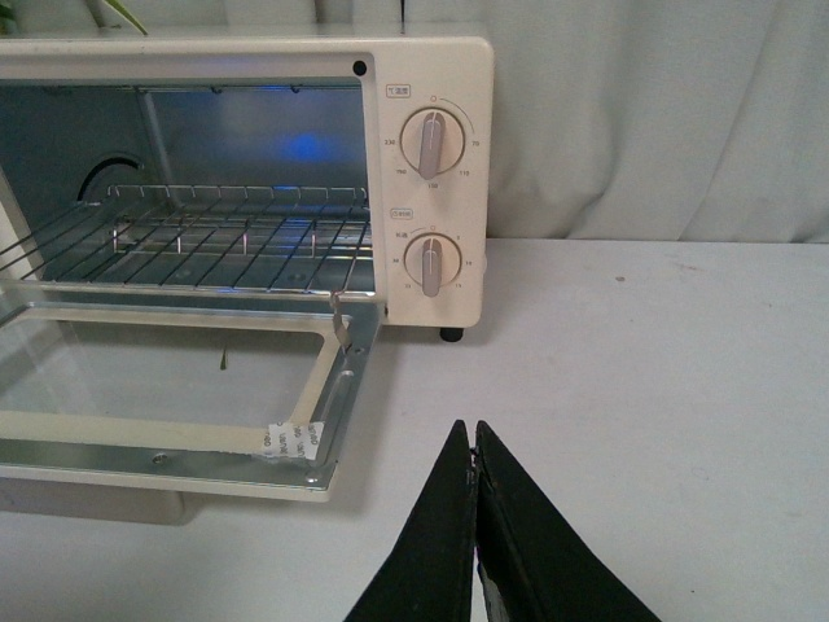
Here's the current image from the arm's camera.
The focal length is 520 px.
- If the gripper moves 8.9 cm in the direction it points, is it still short of the knob @ <433, 132>, or not? (Y/N)
- Y
- Please report the up or down distance, in the wrist camera image, between the gripper's pointing line and the knob @ <433, 132>.
- 1.6 cm up
